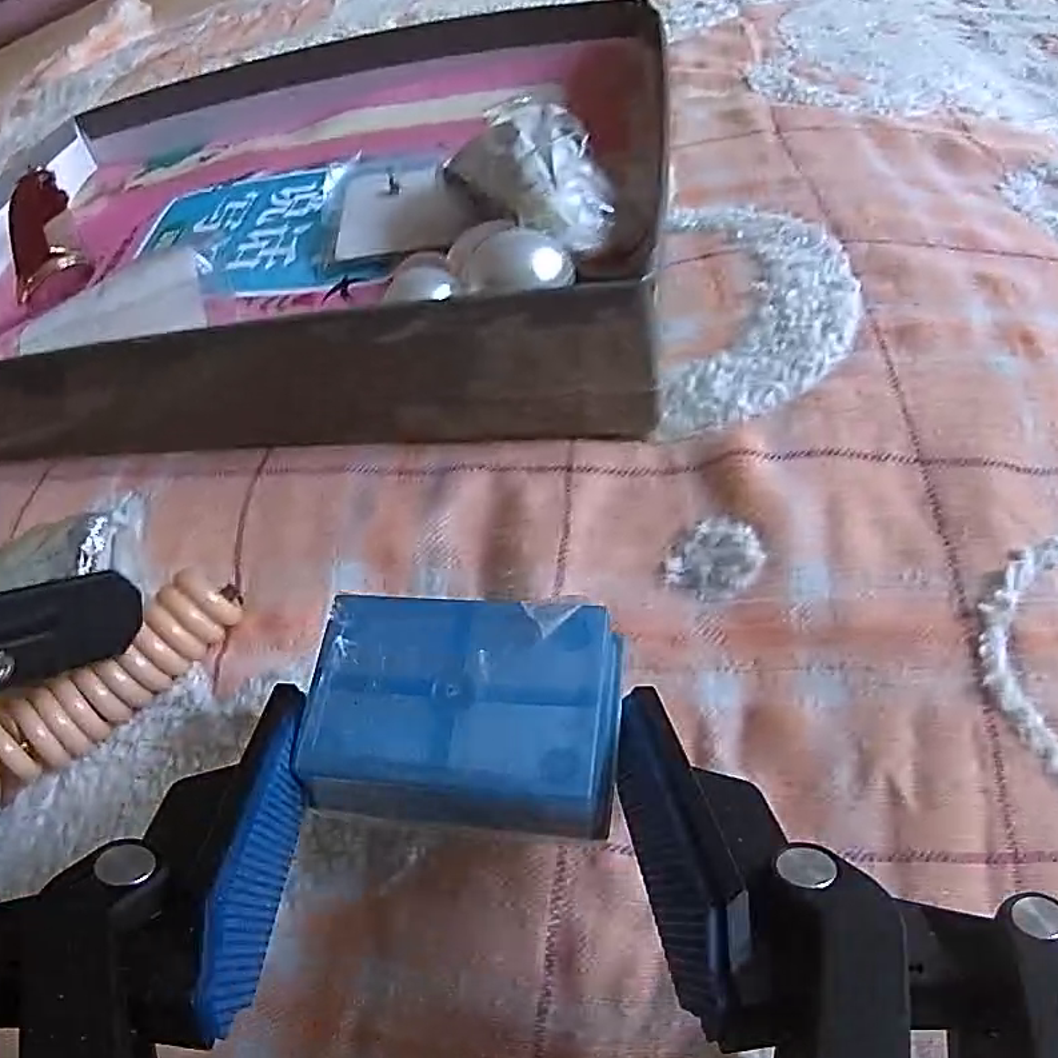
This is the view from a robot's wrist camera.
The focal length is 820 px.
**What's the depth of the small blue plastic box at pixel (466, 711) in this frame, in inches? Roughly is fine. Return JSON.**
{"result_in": 4}

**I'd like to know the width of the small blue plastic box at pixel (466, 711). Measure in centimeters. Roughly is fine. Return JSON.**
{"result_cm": 4}

